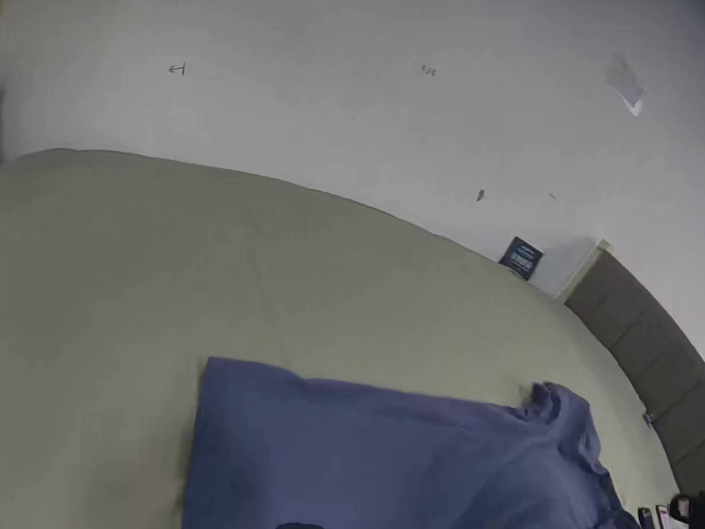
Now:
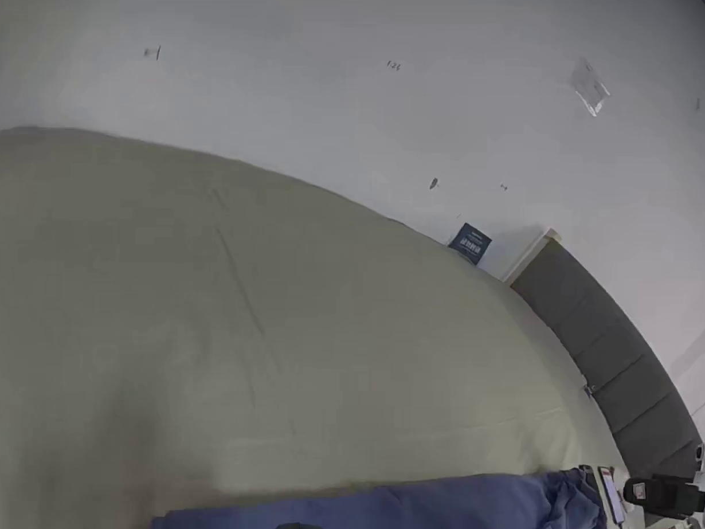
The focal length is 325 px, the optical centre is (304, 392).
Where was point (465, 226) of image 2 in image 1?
[515, 240]
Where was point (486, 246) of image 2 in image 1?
[537, 261]
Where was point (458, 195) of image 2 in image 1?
[506, 207]
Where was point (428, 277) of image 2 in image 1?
[480, 299]
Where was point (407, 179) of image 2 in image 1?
[452, 192]
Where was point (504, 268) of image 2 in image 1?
[557, 284]
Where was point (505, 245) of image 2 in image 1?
[557, 259]
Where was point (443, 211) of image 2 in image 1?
[491, 225]
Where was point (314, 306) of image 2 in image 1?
[353, 341]
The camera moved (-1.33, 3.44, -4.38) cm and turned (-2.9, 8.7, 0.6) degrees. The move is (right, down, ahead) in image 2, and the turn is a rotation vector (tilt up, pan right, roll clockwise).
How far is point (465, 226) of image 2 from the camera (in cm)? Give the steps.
In image 1: (515, 240)
Lens distortion: too large to triangulate
Estimated depth ≈ 106.6 cm
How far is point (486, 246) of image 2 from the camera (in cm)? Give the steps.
In image 1: (537, 261)
Lens distortion: too large to triangulate
Estimated depth ≈ 114.5 cm
